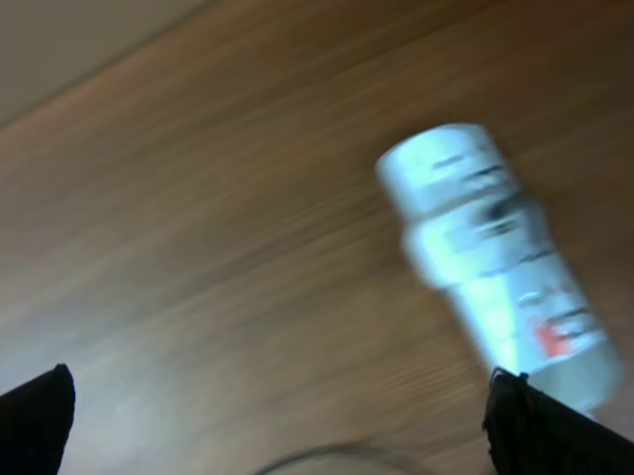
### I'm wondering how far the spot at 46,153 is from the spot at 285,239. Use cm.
Approx. 23.6 centimetres

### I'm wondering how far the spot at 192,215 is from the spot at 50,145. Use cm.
Approx. 15.5 centimetres

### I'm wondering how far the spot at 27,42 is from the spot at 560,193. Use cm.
Approx. 43.1 centimetres

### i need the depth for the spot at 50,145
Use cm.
Approx. 36.9 centimetres

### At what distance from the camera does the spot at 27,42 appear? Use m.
Approx. 0.329 metres

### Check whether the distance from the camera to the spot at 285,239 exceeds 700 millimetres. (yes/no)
No

